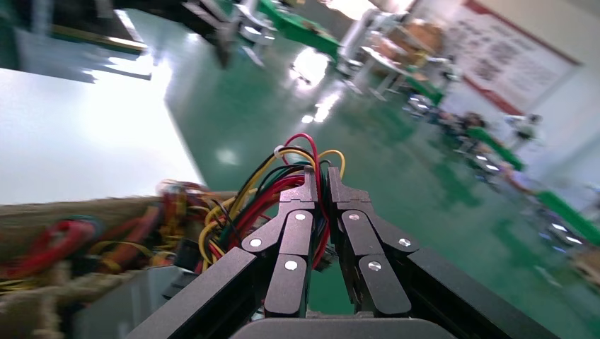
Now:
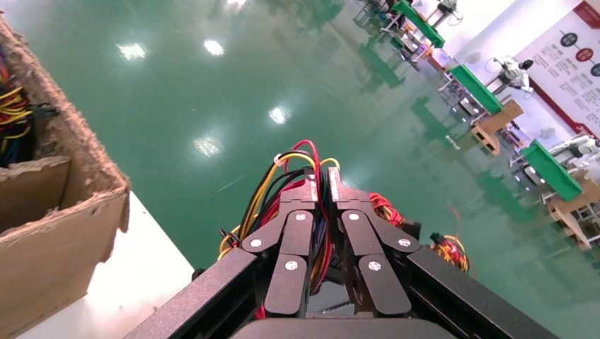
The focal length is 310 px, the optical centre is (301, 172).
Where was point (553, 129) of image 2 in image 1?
out of view
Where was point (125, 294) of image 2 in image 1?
out of view
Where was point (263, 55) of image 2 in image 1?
[346, 173]
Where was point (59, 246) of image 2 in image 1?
out of view
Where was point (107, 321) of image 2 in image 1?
out of view
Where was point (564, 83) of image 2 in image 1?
out of view
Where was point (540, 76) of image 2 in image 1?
out of view
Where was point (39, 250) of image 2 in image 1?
out of view
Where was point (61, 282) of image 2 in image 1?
out of view
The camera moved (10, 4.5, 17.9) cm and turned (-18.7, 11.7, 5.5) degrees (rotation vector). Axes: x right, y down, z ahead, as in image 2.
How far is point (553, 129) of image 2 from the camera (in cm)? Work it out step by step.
Same point in image 1: out of view, so can't triangulate
Depth by eye ≈ 493.5 cm
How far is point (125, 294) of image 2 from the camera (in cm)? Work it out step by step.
Same point in image 1: out of view, so can't triangulate
Depth by eye ≈ 44.9 cm
